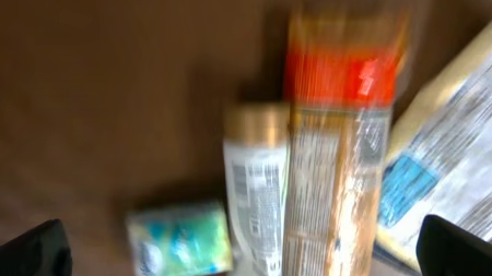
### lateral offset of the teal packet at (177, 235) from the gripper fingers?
52 millimetres to the left.

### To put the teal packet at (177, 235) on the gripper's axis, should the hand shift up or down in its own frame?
Down.

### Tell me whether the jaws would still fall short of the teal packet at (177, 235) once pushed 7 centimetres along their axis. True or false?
True.

